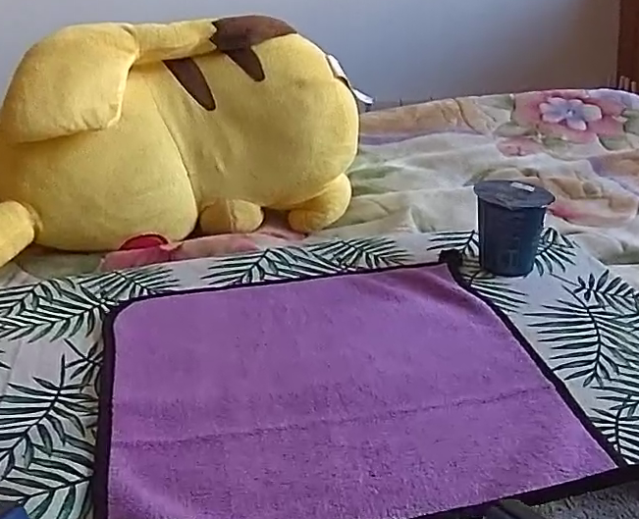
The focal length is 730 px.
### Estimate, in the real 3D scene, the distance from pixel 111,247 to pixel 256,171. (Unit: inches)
Approximately 6.2 inches.

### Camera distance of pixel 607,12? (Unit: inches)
Approximately 71.3 inches.

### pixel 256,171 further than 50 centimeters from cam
Yes.

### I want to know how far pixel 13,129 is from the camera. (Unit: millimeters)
Approximately 599 millimeters.

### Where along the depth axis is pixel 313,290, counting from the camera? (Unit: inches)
Approximately 22.0 inches.

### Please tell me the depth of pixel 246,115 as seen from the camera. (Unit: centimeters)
Approximately 69.5 centimeters.

